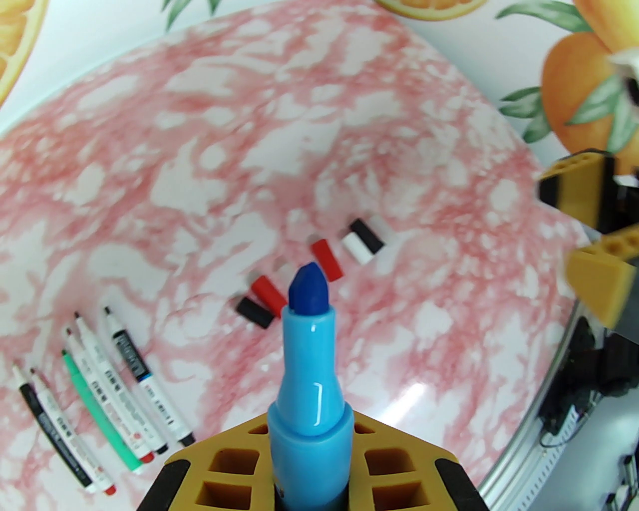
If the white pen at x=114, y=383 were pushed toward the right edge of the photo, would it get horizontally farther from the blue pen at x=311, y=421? no
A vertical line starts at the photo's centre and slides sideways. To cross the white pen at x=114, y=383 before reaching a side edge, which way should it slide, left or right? left
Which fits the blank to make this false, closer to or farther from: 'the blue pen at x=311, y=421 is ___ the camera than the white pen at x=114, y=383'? farther from
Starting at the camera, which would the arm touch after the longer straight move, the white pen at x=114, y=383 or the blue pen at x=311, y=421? the white pen
